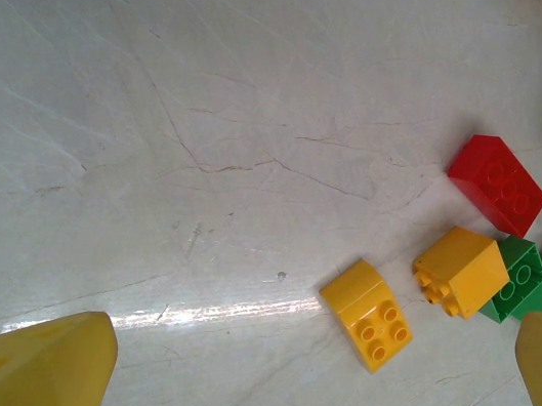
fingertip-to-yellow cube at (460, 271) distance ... 15.3cm
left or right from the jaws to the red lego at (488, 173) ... Right
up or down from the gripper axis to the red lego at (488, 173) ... Down
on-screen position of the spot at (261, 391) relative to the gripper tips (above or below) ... Below
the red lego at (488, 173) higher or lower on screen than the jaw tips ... Higher
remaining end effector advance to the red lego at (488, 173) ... 14.1cm
